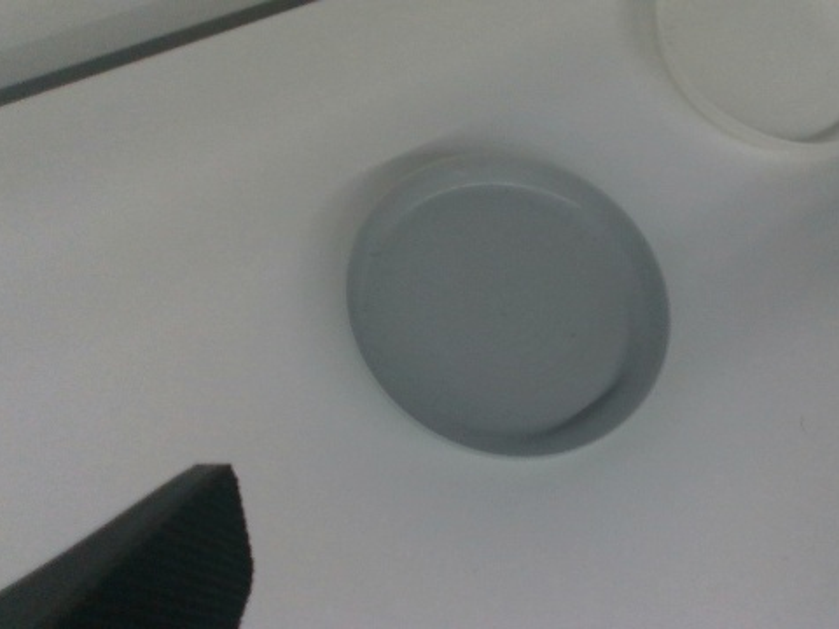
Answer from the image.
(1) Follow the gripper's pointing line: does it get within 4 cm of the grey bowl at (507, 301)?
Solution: No
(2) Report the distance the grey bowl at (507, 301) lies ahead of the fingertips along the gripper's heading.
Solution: About 32.4 cm
